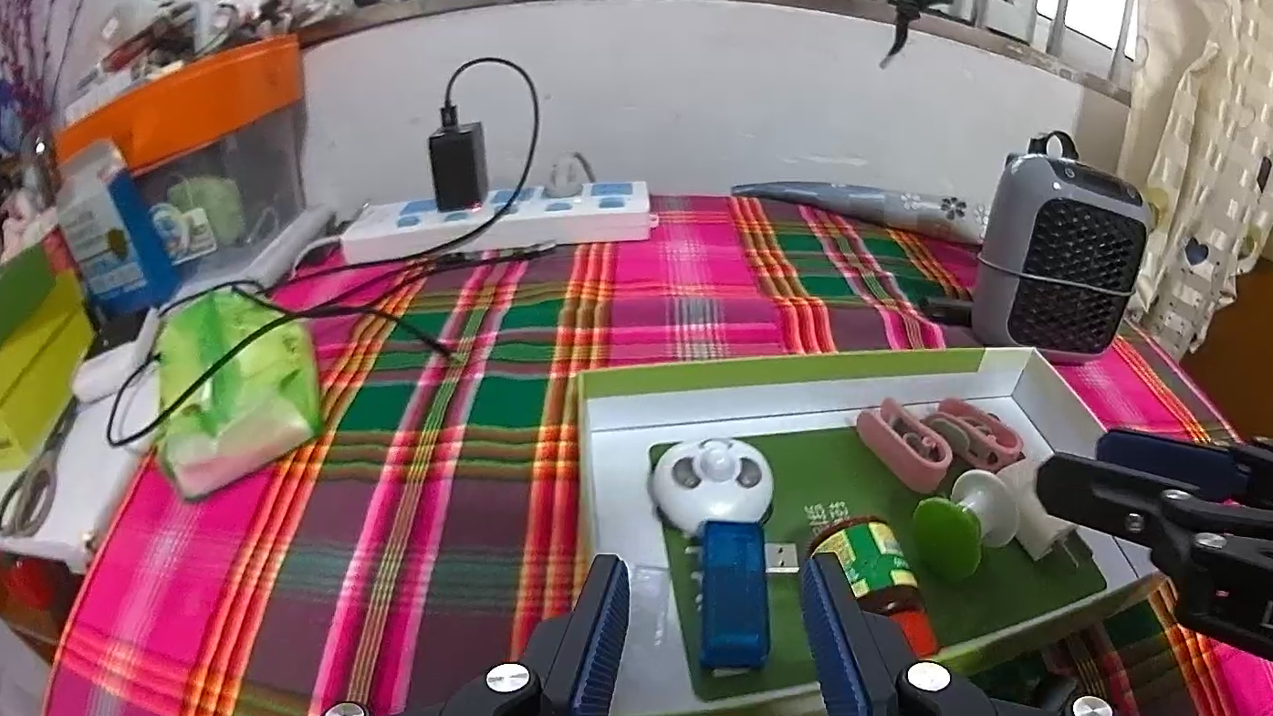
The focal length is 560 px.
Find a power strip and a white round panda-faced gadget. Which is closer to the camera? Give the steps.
Power strip: pixel (609, 209), depth: about 39.4 cm
White round panda-faced gadget: pixel (714, 478), depth: about 20.8 cm
Compare the depths: 20.8 < 39.4
Closer to the camera: white round panda-faced gadget
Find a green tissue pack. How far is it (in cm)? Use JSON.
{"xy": [258, 407], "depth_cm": 19.9}
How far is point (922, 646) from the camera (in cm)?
15.1
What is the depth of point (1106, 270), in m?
0.273
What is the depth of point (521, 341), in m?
0.297
